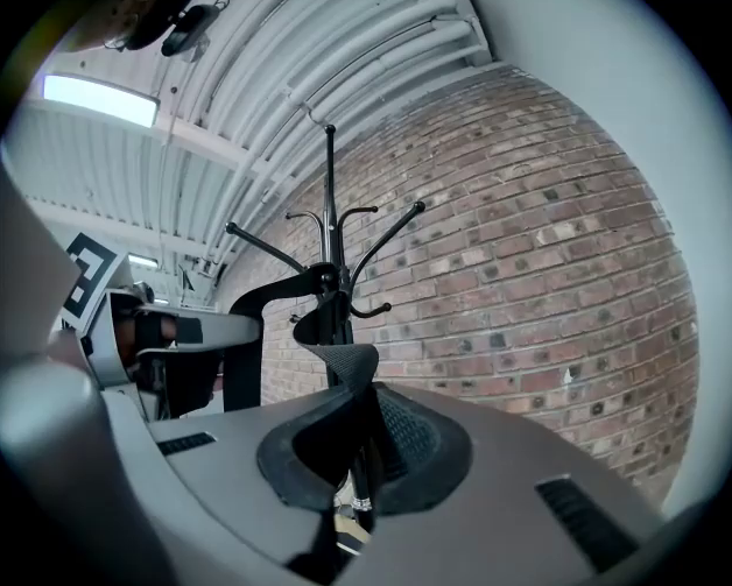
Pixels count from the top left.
Question: What depth does the camera see the point at x=308, y=156 at?
1: 0.63 metres 2: 0.38 metres 3: 1.02 metres
Answer: 3

Question: depth from camera for the point at x=360, y=186
1: 0.13 metres 2: 0.78 metres 3: 0.42 metres 4: 0.23 metres
Answer: 2

Question: Estimate how far from the lens the point at x=492, y=267 is.
1: 0.68 metres 2: 0.24 metres 3: 0.41 metres 4: 1.12 metres
Answer: 3

Question: Depth estimate for the point at x=352, y=206, please.
1: 0.78 metres 2: 1.23 metres
Answer: 1

Question: Is the point at x=310, y=199 nearer to the point the photo was taken from than the point at x=240, y=225?
1: No 2: Yes
Answer: 2

Question: Estimate the true distance between the point at x=492, y=267 and the point at x=310, y=199.
1: 1.10 metres 2: 6.59 metres 3: 3.63 metres 4: 2.00 metres
Answer: 1

Question: distance from the point at x=240, y=225 to the point at x=360, y=186?
1: 2.88 metres 2: 2.05 metres 3: 4.06 metres 4: 1.45 metres
Answer: 4

